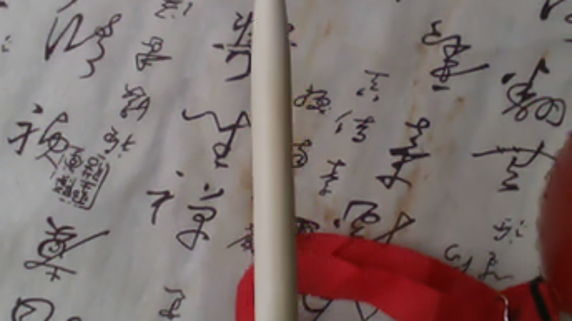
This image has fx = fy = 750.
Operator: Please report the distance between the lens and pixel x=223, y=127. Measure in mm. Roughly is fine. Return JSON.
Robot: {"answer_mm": 420}
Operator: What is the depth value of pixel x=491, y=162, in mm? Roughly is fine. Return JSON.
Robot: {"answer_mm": 418}
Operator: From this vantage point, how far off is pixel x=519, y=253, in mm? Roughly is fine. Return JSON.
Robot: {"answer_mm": 416}
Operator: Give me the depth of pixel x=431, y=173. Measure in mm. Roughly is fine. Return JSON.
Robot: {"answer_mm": 418}
